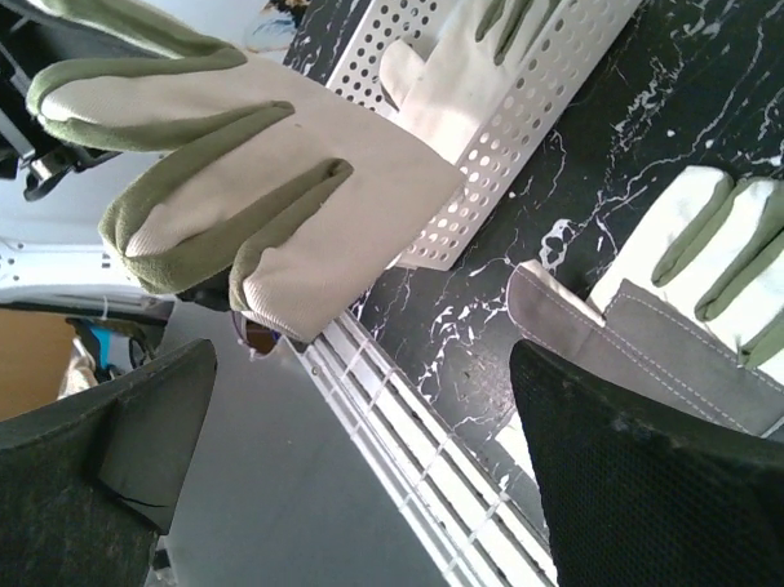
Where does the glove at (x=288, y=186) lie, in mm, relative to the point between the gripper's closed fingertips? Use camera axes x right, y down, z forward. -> (-25, -52, 19)
